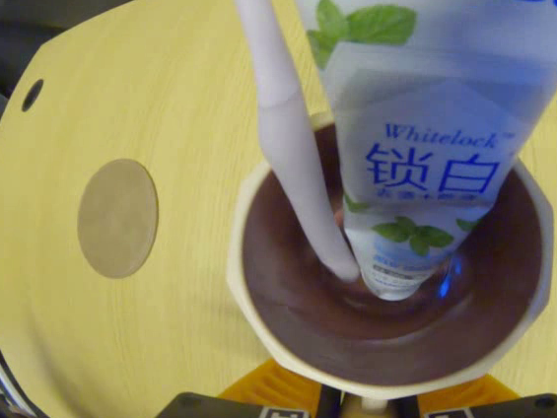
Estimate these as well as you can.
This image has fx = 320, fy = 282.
camera depth of point (458,414):
6 centimeters
the round tan coaster seen at (117,217) to point (458,414) dist:
22 centimeters
the round tan coaster seen at (117,217) or point (228,321) farther away:
the round tan coaster seen at (117,217)
further back: point (202,354) or point (314,89):
point (314,89)
